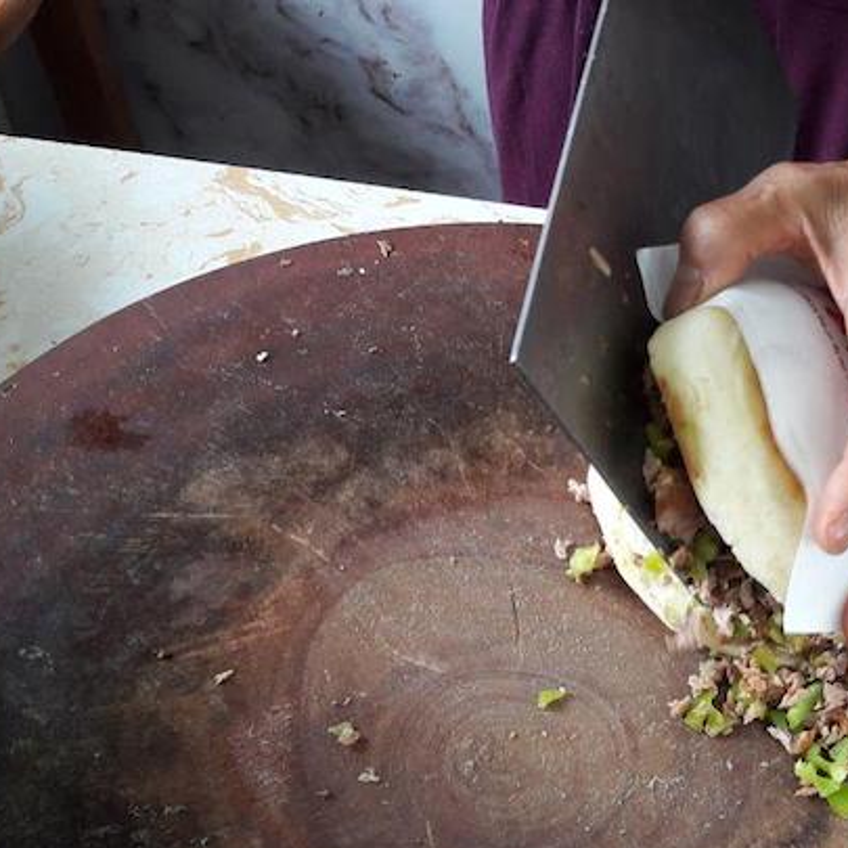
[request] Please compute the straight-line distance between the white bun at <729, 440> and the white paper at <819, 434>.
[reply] 2.8 cm
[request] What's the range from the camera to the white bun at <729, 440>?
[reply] 60.4 cm
